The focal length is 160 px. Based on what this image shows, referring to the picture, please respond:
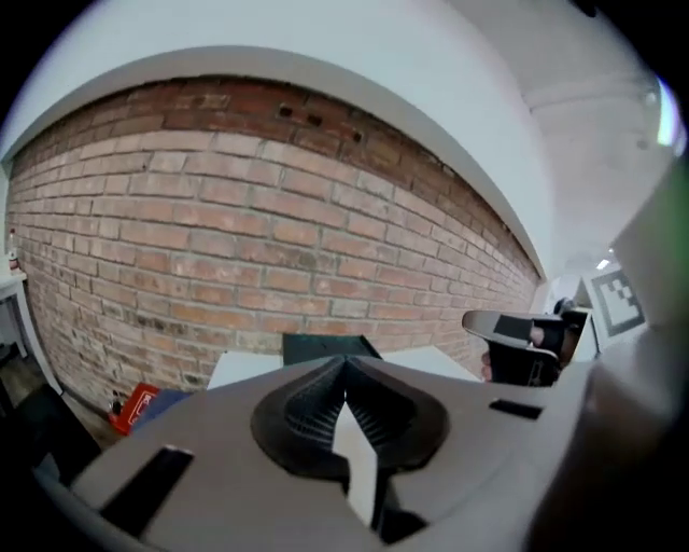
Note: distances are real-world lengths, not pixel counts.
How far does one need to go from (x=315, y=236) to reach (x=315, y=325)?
0.24 meters

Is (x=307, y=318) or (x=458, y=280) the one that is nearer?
(x=307, y=318)

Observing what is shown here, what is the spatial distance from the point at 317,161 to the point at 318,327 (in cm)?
44.1

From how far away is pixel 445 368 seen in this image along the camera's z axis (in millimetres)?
510

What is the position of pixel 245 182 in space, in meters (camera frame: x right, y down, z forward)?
(-0.225, -0.218, 0.311)

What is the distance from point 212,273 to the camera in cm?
32.8

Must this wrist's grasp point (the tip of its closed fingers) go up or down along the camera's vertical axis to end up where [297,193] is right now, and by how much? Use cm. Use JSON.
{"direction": "up", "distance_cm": 25.4}

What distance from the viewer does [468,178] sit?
447mm

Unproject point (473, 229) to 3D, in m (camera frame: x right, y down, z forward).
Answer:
(0.578, -0.216, 0.602)

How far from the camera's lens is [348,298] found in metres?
0.46

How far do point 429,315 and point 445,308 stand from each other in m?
0.10

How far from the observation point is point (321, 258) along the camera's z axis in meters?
0.41

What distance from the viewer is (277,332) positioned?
0.41 meters

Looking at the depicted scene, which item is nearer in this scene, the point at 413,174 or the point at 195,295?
the point at 195,295

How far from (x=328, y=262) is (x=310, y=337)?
21.4 cm

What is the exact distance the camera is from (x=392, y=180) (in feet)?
1.40

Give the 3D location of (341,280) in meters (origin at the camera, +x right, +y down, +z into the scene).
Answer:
(-0.006, 0.010, 0.444)

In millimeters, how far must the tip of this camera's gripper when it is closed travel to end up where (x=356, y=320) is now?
388

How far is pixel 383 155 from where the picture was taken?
0.40 m

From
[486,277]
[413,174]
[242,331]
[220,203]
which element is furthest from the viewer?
[486,277]

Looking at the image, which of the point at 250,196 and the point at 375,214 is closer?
the point at 250,196

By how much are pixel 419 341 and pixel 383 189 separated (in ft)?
1.95

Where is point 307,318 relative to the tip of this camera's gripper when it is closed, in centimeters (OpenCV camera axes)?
(-10.8, 6.0, 32.3)

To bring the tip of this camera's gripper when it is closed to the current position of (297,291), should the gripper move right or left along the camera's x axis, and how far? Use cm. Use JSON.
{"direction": "left", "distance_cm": 12.7}

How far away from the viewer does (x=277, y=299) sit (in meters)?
0.40

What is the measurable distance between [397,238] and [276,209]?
348 mm

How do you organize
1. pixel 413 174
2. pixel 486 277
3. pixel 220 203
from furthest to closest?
pixel 486 277
pixel 413 174
pixel 220 203
